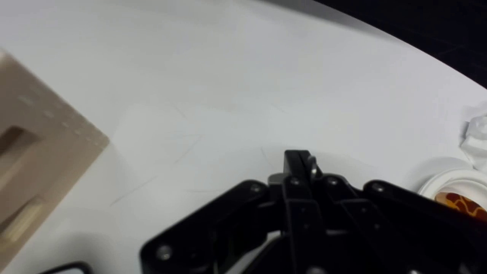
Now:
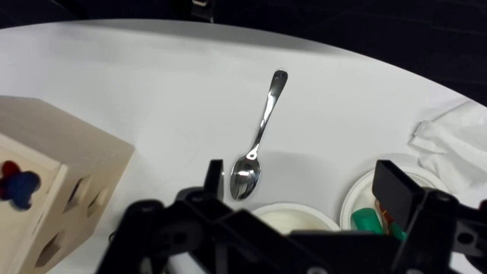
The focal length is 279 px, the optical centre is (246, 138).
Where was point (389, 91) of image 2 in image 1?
[431, 83]
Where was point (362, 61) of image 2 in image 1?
[399, 46]
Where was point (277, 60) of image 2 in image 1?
[308, 28]
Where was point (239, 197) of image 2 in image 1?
hidden
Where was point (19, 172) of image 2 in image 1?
out of view
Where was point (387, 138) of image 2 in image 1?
[437, 138]
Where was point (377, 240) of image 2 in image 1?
on the gripper
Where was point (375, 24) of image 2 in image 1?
hidden
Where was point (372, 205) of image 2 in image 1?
hidden
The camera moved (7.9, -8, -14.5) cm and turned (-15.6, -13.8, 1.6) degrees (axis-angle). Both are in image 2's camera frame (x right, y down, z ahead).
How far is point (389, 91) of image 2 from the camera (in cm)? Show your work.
Match in image 1: (431, 83)
Lens distortion: small
Corrected for the turn = (431, 83) rotated by (15.6, 13.8, -1.6) degrees = (579, -38)
Shift in x = 579 - 389 = 190 px
Pixels from centre = 579 - 246 = 333 px
Depth = (focal length * move right - pixels from centre * move ahead) / shift = (279 * 7.9 - 333 * (-14.5)) / 190 = (2204.1 - (-4828.5)) / 190 = 7032.6 / 190 = 37.0 cm
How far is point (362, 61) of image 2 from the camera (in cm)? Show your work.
Match in image 1: (399, 46)
Lens distortion: small
Corrected for the turn = (399, 46) rotated by (15.6, 13.8, -1.6) degrees = (536, -89)
Shift in x = 536 - 362 = 174 px
Pixels from centre = 536 - 246 = 290 px
Depth = (focal length * move right - pixels from centre * move ahead) / shift = (279 * 7.9 - 290 * (-14.5)) / 174 = (2204.1 - (-4205)) / 174 = 6409.1 / 174 = 36.8 cm
